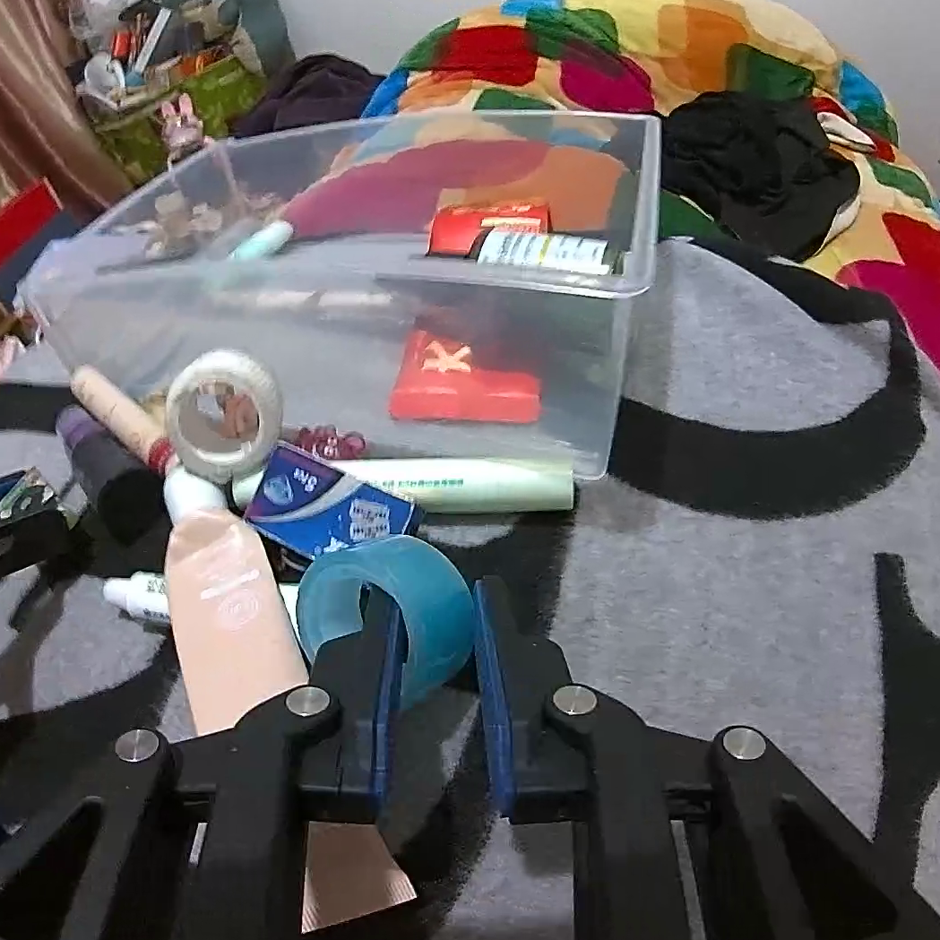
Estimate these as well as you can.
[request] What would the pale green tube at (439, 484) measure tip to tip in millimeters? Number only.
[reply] 56
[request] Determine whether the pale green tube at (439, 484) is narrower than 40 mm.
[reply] Yep
